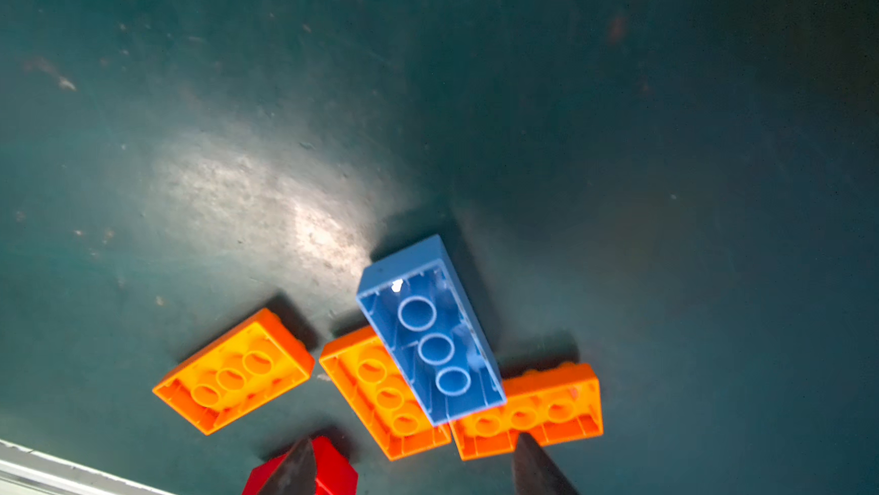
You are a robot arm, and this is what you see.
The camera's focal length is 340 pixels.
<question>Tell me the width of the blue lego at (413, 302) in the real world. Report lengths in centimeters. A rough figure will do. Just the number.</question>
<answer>3</answer>
